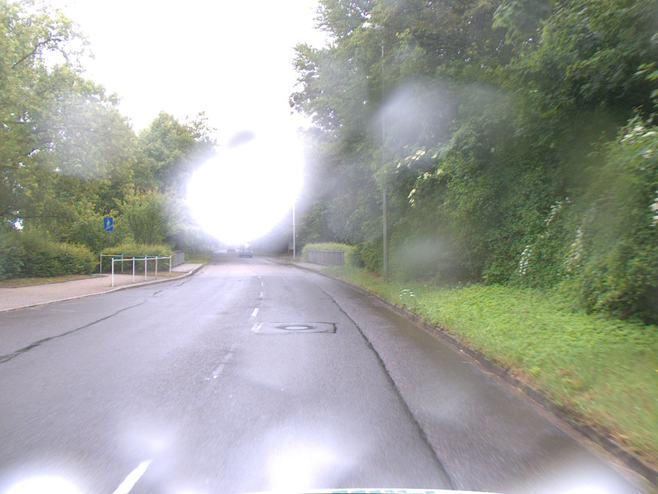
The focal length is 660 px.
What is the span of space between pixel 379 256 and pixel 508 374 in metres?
20.0

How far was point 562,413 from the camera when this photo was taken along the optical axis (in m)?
6.26

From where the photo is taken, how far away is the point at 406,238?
23323 millimetres

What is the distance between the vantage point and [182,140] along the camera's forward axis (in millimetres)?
65914

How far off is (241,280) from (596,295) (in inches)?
858

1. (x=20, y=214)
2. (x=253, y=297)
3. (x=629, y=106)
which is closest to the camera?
(x=629, y=106)

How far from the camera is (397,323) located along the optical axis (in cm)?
1370

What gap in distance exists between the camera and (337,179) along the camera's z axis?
3571 cm

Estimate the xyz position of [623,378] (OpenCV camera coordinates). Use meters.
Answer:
(2.81, 1.19, 6.24)

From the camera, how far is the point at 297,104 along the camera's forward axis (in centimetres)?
3097

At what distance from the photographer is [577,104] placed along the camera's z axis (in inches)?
558

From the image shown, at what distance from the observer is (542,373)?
7.10 metres

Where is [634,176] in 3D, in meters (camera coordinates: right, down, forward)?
(4.02, -0.88, 8.62)

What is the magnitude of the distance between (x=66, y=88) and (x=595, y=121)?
2008cm

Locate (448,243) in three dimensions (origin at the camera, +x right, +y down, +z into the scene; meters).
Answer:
(3.66, -0.08, 20.15)

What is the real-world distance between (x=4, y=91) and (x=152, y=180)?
37648mm

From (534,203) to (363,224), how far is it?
1956 cm

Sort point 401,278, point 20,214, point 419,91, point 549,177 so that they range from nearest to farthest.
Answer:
1. point 549,177
2. point 419,91
3. point 401,278
4. point 20,214

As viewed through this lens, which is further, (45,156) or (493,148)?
(45,156)

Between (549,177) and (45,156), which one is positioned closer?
(549,177)

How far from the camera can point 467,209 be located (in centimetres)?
1658

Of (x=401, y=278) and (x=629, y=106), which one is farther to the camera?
(x=401, y=278)

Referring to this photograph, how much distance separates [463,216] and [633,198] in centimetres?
813
